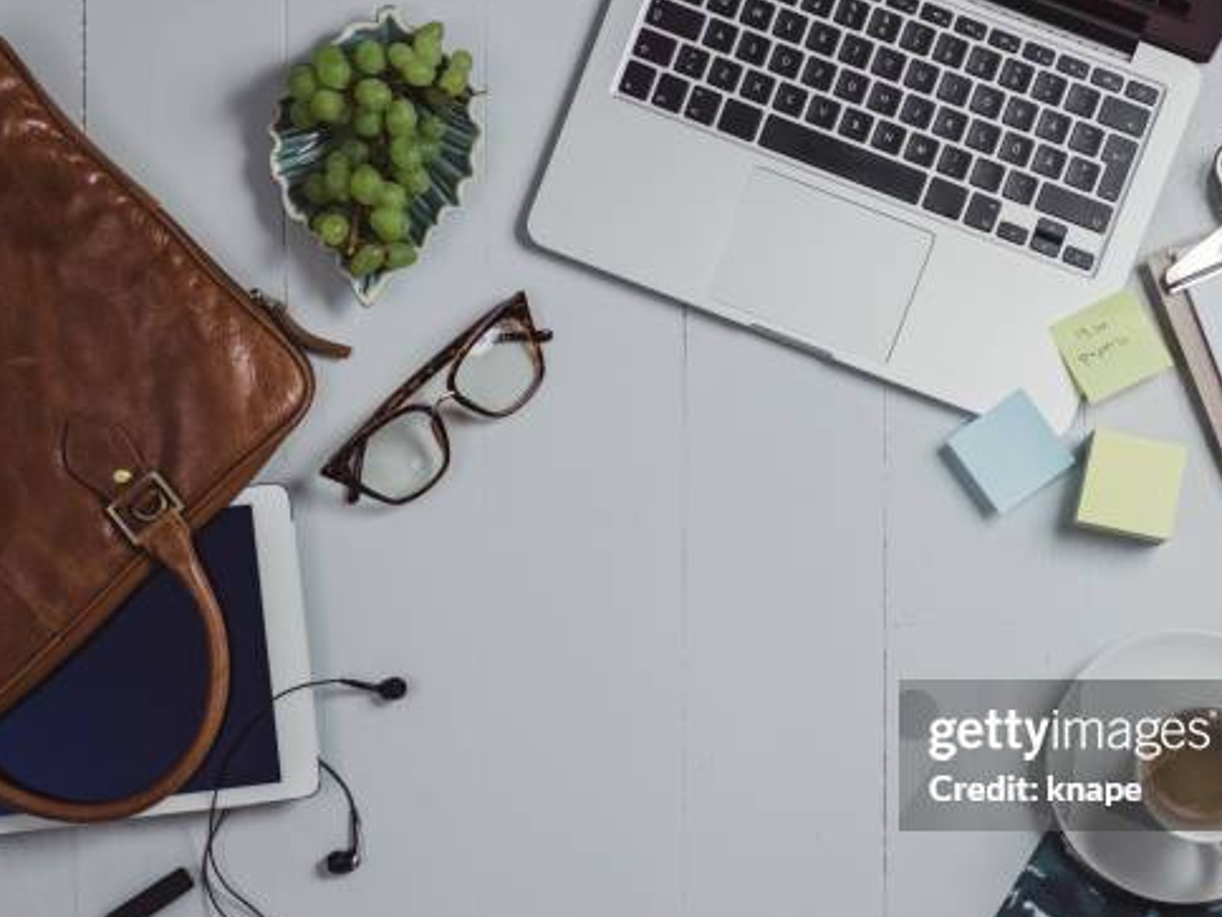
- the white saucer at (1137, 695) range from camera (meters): 1.30
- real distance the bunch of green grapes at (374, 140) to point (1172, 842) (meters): 0.57
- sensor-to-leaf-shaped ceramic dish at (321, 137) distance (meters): 1.29
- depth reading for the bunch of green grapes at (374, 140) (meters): 1.27
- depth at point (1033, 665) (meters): 1.31
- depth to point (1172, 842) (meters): 1.29
